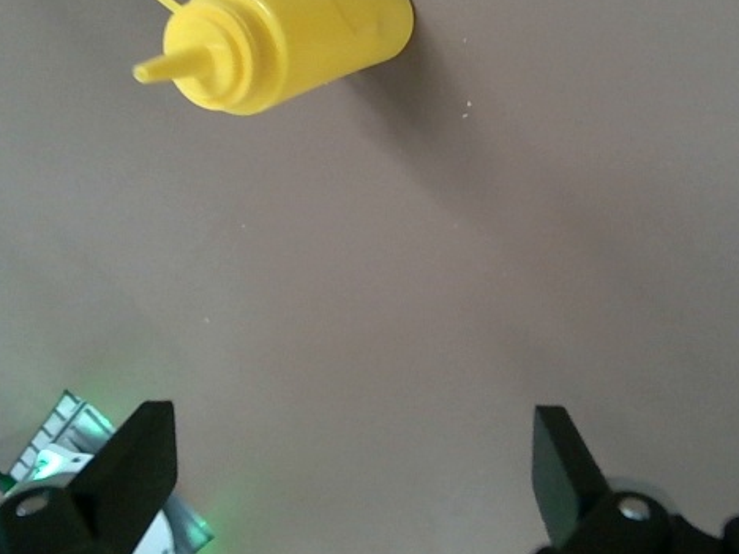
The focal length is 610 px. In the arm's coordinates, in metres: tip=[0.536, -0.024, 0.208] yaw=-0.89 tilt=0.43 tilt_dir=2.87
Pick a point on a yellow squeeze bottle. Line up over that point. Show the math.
Yellow squeeze bottle: at (247, 44)
Going straight down, the gripper lands at: (505, 181)
Offset right in the image ≈ -0.066 m
Offset up in the image ≈ 0.090 m
Image right, in the arm's axes = (cos(yaw), sin(yaw)) = (cos(-0.89), sin(-0.89)) = (0.629, -0.777)
Image up, in the arm's axes = (-sin(yaw), cos(yaw)) = (0.777, 0.629)
Move = offset right × image right + offset up × image up = -0.066 × (0.629, -0.777) + 0.090 × (0.777, 0.629) = (0.028, 0.108) m
Goal = tip + move = (0.536, -0.024) + (0.028, 0.108) = (0.564, 0.084) m
Length of the move = √(0.028² + 0.108²) = 0.112 m
Lined up before the move (within 0.02 m)? 0.112 ≥ 0.02, so no
